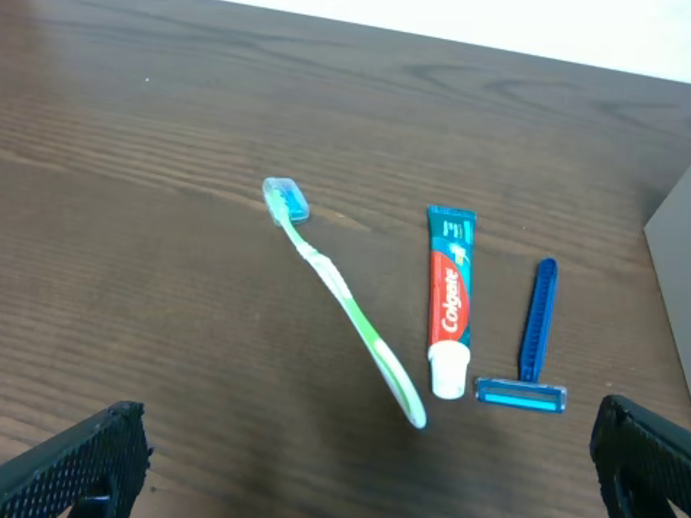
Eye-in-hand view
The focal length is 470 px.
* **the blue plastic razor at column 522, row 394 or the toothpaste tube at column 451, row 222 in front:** the blue plastic razor
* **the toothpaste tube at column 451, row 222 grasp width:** 2.2 centimeters
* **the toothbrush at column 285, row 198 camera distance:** 31.8 centimeters
